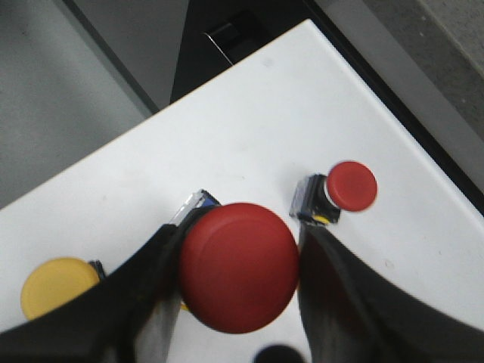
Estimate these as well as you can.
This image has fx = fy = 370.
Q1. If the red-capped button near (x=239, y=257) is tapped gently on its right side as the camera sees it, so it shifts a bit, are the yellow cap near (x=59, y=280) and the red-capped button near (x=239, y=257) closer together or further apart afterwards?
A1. Closer together.

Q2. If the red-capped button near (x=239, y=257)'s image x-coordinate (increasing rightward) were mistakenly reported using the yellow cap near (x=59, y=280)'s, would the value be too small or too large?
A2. Too small.

